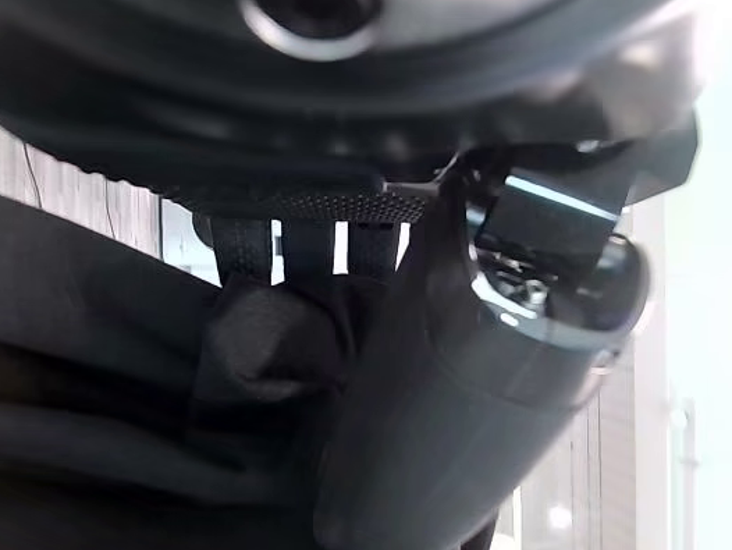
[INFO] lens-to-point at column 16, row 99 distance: 51 mm.
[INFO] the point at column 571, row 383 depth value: 63 mm.
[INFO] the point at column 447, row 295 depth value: 62 mm.
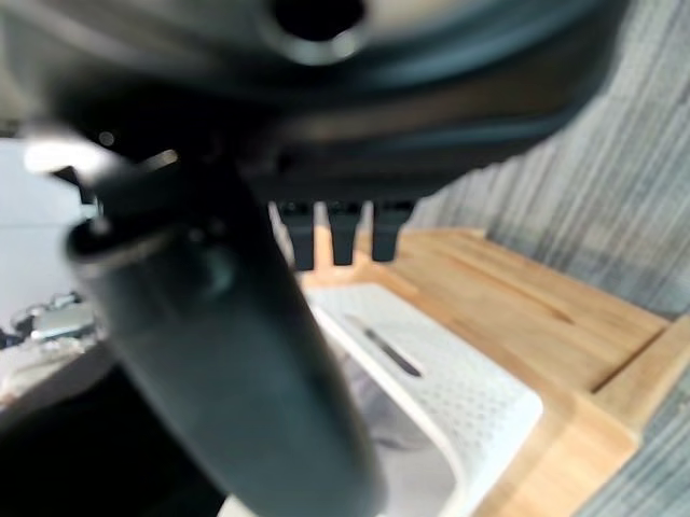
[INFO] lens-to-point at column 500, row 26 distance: 43 mm.
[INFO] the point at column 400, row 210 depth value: 144 mm.
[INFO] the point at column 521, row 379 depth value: 275 mm.
